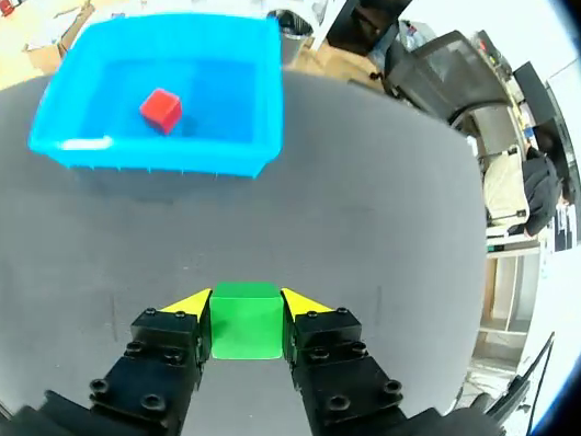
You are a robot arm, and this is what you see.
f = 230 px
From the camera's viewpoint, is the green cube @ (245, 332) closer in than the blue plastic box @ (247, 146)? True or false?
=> true
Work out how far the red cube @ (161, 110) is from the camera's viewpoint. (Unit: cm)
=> Roughly 17.2 centimeters.
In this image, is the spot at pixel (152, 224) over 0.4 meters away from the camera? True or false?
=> false
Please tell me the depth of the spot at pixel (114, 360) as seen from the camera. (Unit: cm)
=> That's 15.5 centimeters.
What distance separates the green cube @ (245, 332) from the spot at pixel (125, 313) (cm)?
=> About 15.3 centimeters, straight-line.
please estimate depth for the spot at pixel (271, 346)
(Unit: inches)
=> I'd say 4.2 inches.
